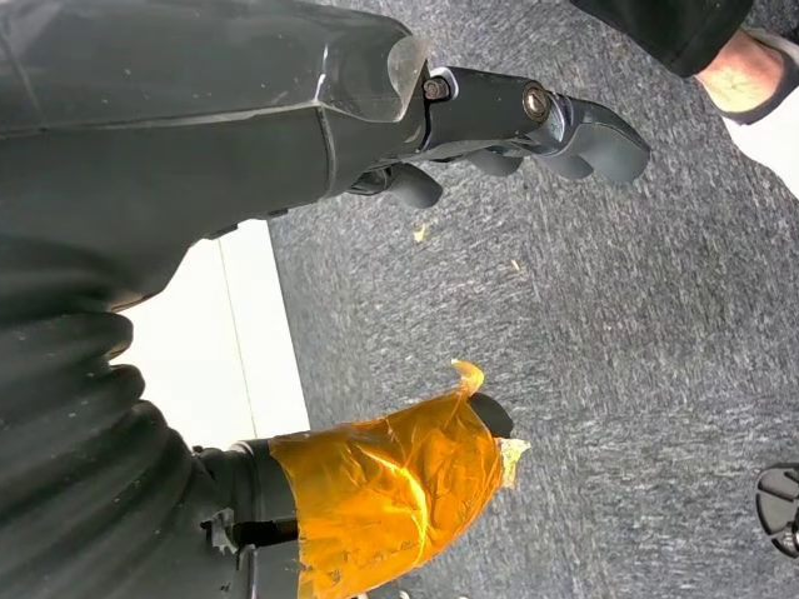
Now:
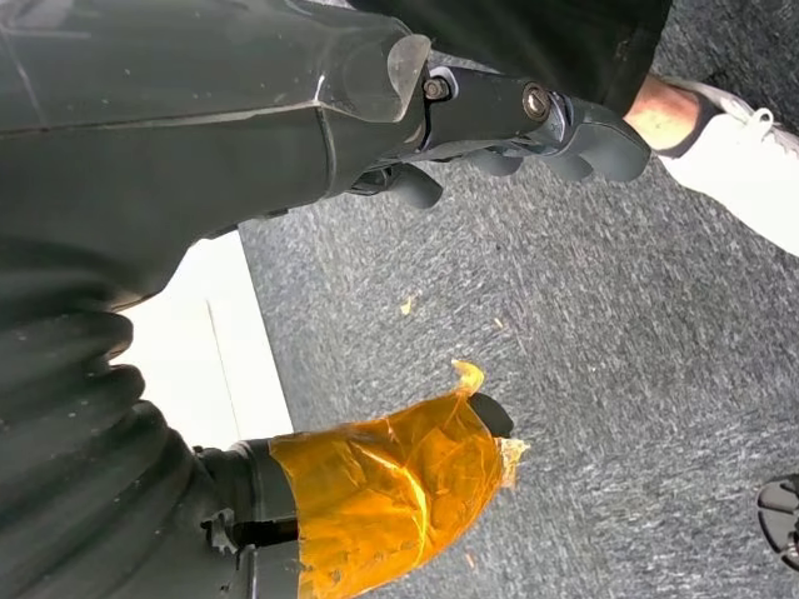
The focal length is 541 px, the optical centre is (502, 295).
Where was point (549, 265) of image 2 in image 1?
[577, 214]
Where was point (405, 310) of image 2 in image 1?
[418, 239]
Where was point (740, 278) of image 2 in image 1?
[783, 259]
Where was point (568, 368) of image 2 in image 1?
[582, 322]
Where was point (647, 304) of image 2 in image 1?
[676, 271]
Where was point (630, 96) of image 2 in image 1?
[713, 51]
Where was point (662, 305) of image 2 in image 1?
[692, 274]
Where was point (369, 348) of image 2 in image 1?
[376, 270]
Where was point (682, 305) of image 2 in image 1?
[714, 278]
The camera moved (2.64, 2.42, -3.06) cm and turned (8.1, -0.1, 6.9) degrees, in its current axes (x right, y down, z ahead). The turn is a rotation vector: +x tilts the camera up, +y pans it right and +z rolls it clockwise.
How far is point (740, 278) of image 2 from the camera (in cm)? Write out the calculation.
Same point in image 1: (783, 259)
Lens distortion: small
Corrected for the turn = (783, 259) rotated by (-8.1, 0.1, -6.9) degrees = (781, 302)
Parallax in x = 781 − 740 = 41 px
Pixels from centre = 781 − 502 = 279 px
Depth = (focal length × move right − pixels from centre × move ahead) ÷ parallax = (541 × 2.64 − 279 × (-3.06)) ÷ 41 = (1428.24 − (-853.74)) ÷ 41 = 2281.98 ÷ 41 = 55.7 cm
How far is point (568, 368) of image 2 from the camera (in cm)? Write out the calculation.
Same point in image 1: (582, 322)
Lens distortion: small
Corrected for the turn = (582, 322) rotated by (-8.1, 0.1, -6.9) degrees = (592, 389)
Parallax in x = 592 − 568 = 24 px
Pixels from centre = 592 − 502 = 90 px
Depth = (focal length × move right − pixels from centre × move ahead) ÷ parallax = (541 × 2.64 − 90 × (-3.06)) ÷ 24 = (1428.24 − (-275.4)) ÷ 24 = 1703.64 ÷ 24 = 71.0 cm
